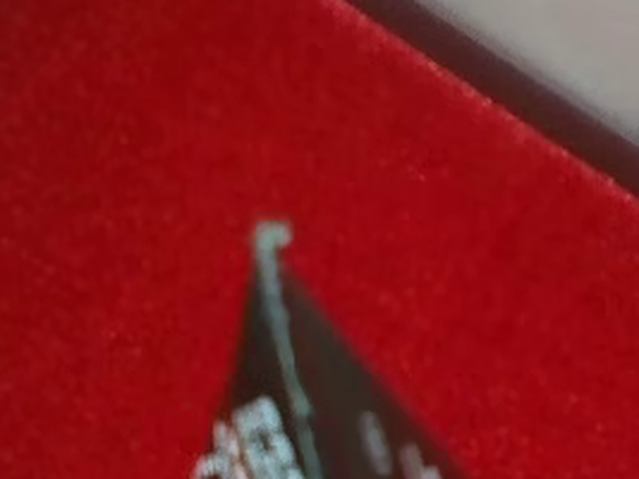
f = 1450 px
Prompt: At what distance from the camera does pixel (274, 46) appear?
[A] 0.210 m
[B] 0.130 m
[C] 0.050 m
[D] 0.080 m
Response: [A] 0.210 m

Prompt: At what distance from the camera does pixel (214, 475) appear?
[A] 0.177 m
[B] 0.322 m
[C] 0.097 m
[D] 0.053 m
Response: [C] 0.097 m

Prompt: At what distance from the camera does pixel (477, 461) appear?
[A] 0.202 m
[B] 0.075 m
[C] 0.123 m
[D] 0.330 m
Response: [A] 0.202 m

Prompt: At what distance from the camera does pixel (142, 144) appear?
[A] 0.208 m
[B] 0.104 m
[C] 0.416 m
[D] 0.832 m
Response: [A] 0.208 m

